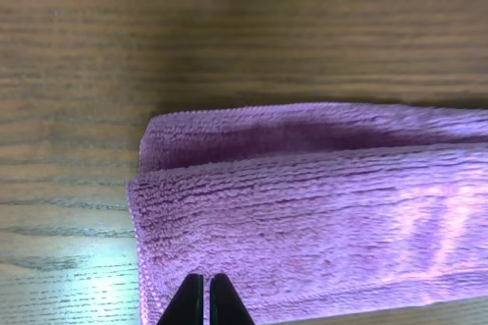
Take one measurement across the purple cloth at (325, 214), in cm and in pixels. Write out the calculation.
Actual span ≈ 11.6 cm
Edge pixels: (319, 104), (332, 314)
Apparent span = √((332 − 319)² + (314 − 104)²) = 210 px
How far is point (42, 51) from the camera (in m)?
0.16
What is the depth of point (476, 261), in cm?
18.1
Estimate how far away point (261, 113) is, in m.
0.17
